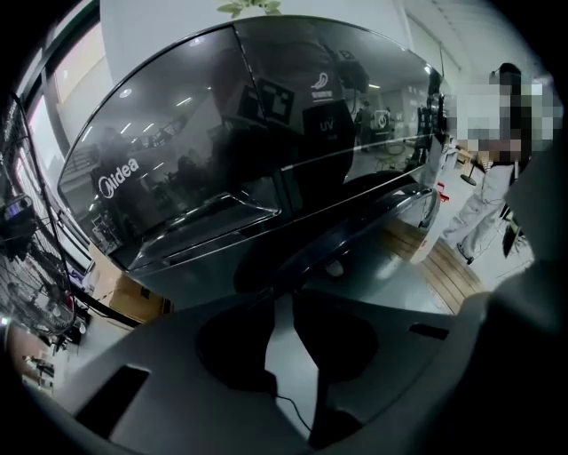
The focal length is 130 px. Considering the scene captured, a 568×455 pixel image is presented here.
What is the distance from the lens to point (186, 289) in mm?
127

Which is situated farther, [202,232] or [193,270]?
[193,270]

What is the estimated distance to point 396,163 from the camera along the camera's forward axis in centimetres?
10.4

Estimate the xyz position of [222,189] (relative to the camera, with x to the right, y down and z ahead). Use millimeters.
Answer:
(-39, -23, 78)

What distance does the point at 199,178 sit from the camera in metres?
0.069

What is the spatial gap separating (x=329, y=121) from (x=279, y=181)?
51mm

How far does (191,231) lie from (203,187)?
37 mm

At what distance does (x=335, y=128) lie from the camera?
7.2 centimetres

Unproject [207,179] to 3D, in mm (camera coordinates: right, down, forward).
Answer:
(-45, -28, 71)

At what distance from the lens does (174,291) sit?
0.407 feet

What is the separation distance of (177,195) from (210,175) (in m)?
0.025

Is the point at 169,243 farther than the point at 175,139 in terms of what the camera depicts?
Yes

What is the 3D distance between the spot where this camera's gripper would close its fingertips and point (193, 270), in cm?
9.7

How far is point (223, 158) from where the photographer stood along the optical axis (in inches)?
2.66

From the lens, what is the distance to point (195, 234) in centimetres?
9.1

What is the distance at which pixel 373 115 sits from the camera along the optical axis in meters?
0.070

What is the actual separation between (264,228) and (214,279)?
8.3 cm

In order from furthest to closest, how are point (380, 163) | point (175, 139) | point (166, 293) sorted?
point (166, 293) → point (380, 163) → point (175, 139)

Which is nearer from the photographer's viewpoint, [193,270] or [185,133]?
[185,133]

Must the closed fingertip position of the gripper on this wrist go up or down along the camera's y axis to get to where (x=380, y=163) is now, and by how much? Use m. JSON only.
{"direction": "up", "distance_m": 0.110}

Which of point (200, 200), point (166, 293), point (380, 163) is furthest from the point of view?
point (166, 293)

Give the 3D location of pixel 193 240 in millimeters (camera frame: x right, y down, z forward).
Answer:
(-71, 11, 94)

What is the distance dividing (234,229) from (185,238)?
0.135ft

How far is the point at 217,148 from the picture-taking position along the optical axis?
0.064 metres

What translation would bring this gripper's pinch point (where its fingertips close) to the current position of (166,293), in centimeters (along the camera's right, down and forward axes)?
(-15.3, 3.0, 1.4)

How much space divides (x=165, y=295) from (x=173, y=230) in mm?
123
